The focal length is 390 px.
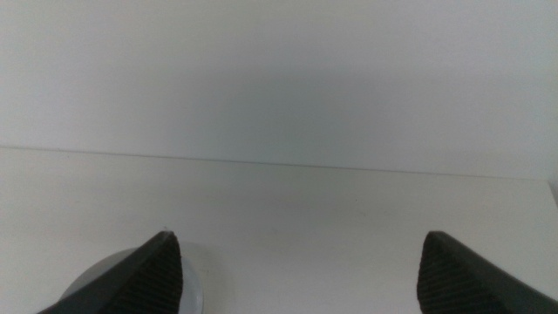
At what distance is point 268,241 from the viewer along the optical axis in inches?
22.10

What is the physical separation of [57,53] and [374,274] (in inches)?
22.37

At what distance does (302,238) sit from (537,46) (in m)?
0.383

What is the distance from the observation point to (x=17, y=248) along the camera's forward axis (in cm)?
59.4

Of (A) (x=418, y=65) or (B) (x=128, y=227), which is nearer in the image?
(A) (x=418, y=65)

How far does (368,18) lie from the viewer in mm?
496

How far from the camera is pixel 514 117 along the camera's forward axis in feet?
1.756

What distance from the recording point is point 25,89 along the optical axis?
667mm

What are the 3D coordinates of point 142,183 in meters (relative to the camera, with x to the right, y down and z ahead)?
(-0.224, 0.042, 0.678)

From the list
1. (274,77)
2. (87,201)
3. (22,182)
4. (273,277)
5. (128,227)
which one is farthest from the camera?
(22,182)

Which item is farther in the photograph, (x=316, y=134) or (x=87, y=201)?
(x=87, y=201)

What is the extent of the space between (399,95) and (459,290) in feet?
1.594

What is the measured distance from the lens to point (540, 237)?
0.522 metres

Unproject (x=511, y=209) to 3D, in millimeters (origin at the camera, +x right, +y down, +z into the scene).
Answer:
(338, 72, 562)

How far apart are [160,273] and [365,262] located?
1.499 feet

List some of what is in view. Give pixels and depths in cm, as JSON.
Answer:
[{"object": "grey bowl", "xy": [191, 291], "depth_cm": 50.6}]

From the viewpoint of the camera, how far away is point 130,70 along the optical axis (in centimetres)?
60.4

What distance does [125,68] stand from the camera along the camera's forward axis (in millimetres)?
605
